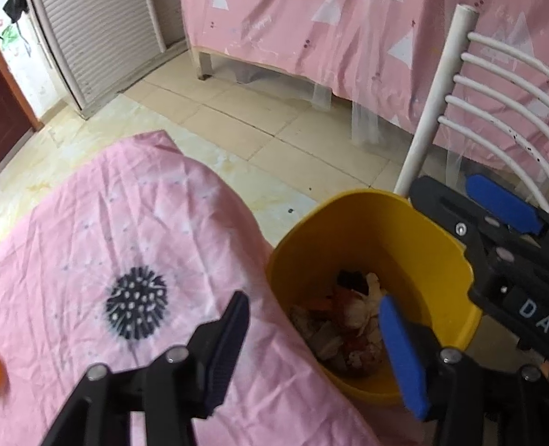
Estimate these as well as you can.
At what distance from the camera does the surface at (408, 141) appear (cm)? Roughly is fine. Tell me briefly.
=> The estimated depth of the surface at (408, 141) from the camera is 112 cm.
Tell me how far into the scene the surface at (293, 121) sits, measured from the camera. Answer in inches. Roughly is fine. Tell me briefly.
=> The surface at (293, 121) is at a depth of 53 in.
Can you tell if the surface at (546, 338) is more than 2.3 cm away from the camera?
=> yes
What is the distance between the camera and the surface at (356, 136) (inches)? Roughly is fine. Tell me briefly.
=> The camera sees the surface at (356, 136) at a depth of 46 in.
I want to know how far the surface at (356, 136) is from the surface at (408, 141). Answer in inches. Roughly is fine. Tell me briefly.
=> As the crow flies, the surface at (356, 136) to the surface at (408, 141) is 9 in.
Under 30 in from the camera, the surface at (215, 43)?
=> no
